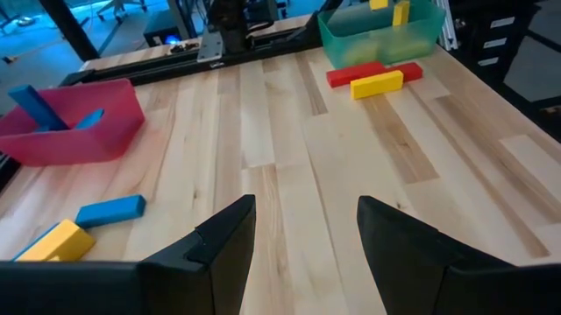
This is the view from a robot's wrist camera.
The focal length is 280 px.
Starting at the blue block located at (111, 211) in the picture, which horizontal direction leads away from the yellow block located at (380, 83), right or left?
left
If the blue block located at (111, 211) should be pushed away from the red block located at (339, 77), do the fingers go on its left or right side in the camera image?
right
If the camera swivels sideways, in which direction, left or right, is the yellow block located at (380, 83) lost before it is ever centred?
left
